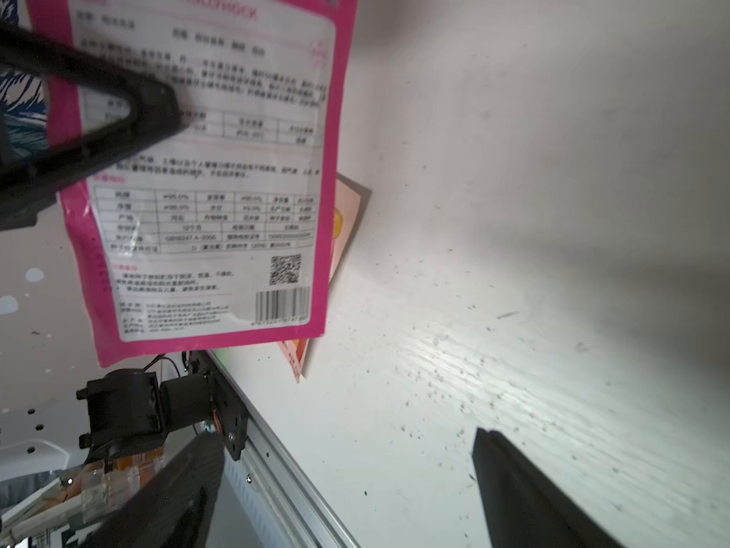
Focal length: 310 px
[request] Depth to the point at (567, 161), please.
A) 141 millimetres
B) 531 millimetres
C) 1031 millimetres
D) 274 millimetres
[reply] A
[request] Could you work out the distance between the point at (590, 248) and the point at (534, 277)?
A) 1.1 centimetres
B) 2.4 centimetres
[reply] B
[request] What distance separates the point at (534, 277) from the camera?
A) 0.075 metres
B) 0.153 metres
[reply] B
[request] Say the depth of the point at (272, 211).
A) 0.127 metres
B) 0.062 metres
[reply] A
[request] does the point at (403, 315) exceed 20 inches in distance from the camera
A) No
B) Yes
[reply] A
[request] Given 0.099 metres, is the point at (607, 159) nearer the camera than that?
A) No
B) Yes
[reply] A
